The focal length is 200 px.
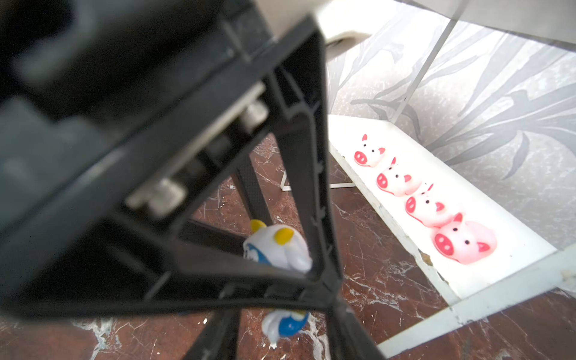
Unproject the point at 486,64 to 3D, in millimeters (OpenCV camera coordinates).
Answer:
(421, -224, 414)

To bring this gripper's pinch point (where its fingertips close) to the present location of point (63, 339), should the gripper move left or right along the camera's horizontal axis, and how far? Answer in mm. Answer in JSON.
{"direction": "left", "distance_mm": 212}

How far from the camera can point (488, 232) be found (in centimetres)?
17.0

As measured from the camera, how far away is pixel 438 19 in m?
0.432

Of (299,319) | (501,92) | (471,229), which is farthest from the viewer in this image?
(501,92)

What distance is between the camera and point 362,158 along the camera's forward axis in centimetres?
24.5

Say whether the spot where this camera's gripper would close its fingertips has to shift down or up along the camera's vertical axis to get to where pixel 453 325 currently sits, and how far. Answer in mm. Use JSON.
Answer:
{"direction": "down", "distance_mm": 48}

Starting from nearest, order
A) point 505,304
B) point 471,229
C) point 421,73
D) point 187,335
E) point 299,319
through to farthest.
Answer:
1. point 299,319
2. point 505,304
3. point 471,229
4. point 187,335
5. point 421,73

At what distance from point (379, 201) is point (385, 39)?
477 millimetres

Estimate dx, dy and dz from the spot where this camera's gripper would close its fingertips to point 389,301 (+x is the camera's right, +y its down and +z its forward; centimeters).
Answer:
(17.0, 12.3, 22.0)

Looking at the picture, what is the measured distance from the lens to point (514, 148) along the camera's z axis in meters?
0.432

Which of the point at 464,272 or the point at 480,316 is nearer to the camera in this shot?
the point at 480,316

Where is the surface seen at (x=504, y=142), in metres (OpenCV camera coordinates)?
(0.484, -0.079, 0.438)

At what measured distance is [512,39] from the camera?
0.384m

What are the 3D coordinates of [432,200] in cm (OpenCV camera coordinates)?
(14.1, 1.7, 18.8)

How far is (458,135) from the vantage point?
47.9 cm

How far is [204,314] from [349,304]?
19.9 cm

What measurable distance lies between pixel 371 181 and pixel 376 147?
0.040 meters

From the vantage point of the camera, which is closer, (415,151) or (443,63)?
(415,151)

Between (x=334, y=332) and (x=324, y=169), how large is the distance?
65 mm

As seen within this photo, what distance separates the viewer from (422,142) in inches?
20.78

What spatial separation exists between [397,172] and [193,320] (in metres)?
0.275

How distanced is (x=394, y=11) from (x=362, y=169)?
45.2cm

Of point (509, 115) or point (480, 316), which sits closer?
point (480, 316)

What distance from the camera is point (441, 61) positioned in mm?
453

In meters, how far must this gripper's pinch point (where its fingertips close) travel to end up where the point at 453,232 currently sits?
0.163

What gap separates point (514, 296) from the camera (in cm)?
11.9
